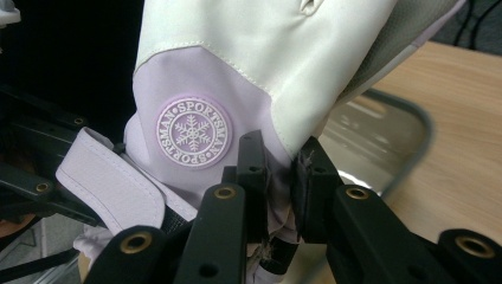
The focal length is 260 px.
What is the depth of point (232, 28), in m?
0.087
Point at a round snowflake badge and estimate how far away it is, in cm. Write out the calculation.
Position in the image: (192, 133)
Edge pixels: (156, 131), (230, 131)
Apparent size = 230 - 156 = 74 px
Physical size ≈ 2.7 cm
Depth = focal length · physical size / apparent size = 260 · 2.7 / 74 = 9.5 cm
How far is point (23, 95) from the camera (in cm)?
16.4
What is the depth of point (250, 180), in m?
0.073
